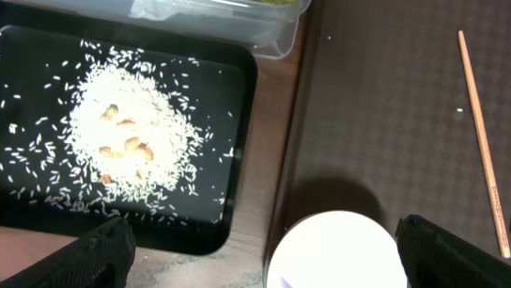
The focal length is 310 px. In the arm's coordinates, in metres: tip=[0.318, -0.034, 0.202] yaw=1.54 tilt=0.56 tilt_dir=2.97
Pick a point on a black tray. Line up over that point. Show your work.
Black tray: at (20, 39)
Going straight down, the gripper lands at: (242, 179)
Error right in the image ≈ -0.224 m
Error up in the image ≈ 0.135 m
Image right, in the arm's axes = (cos(yaw), sin(yaw)) = (cos(1.54), sin(1.54)) = (0.031, 1.000)
Image up, in the arm's axes = (-sin(yaw), cos(yaw)) = (-1.000, 0.031)
Move = error right * image right + error up * image up = -0.224 * (0.031, 1.000) + 0.135 * (-1.000, 0.031) = (-0.142, -0.220) m
Target = tip + move = (0.318, -0.034) + (-0.142, -0.220) = (0.176, -0.254) m
Length of the move = sqrt((-0.142)^2 + (-0.220)^2) = 0.262 m
Lined up already (within 0.02 m)? 0.262 >= 0.02, so no
